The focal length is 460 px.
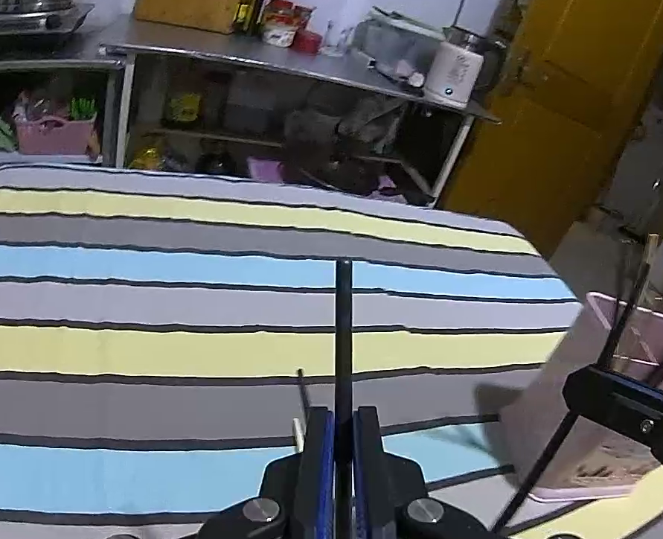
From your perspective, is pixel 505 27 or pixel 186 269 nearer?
pixel 186 269

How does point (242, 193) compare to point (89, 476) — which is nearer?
point (89, 476)

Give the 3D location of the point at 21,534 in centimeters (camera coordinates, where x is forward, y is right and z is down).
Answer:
(18.1, -17.8, 14.4)

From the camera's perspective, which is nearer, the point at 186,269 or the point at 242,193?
the point at 186,269

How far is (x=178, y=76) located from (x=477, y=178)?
3.628ft

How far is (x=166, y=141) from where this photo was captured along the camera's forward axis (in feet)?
4.76

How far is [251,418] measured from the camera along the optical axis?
0.30 meters

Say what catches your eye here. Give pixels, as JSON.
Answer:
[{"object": "black chopstick", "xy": [344, 332]}]

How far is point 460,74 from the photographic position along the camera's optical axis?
123.0cm

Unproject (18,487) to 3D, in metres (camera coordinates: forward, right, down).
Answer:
(0.202, -0.188, 0.125)

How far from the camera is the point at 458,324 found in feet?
1.49

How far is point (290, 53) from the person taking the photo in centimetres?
124.4

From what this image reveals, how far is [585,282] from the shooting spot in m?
2.35

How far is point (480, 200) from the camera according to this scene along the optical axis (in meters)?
1.71

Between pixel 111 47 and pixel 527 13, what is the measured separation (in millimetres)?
1243

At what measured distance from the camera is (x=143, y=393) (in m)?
0.29

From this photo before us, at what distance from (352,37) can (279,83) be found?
320 mm

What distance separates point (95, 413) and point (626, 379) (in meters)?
0.30
